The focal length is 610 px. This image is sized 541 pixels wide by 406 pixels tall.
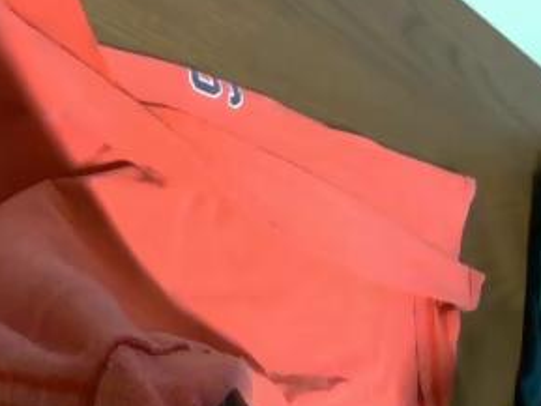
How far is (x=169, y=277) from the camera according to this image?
39.3 cm

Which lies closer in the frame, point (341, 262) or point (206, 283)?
point (206, 283)

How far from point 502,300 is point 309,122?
380 mm

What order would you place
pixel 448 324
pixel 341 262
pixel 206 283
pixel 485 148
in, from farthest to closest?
pixel 485 148
pixel 448 324
pixel 341 262
pixel 206 283

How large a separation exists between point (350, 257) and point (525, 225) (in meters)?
0.376

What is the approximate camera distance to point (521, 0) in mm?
763

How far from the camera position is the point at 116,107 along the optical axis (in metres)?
0.358

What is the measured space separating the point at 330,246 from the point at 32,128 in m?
0.269

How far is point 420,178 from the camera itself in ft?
1.968

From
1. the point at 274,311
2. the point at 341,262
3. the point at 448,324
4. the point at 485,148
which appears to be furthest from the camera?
the point at 485,148

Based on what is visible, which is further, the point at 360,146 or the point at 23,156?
the point at 360,146

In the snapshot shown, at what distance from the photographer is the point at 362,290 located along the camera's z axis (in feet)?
1.773

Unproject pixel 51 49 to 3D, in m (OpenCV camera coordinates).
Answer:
(-0.121, -0.085, 0.324)

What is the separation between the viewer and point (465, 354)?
66.2cm

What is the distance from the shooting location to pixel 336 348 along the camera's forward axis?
505 mm

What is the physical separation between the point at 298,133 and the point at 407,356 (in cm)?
23.4

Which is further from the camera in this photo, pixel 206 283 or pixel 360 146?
pixel 360 146

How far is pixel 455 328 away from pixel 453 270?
6.3 centimetres

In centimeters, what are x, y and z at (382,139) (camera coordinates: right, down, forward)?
(10.5, -6.1, 60.0)

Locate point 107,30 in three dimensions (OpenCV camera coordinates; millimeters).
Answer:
(-107, -113, 387)

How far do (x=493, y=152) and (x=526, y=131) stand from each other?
106mm

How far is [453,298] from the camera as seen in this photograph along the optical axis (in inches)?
24.67

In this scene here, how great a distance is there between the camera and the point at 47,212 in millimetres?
322
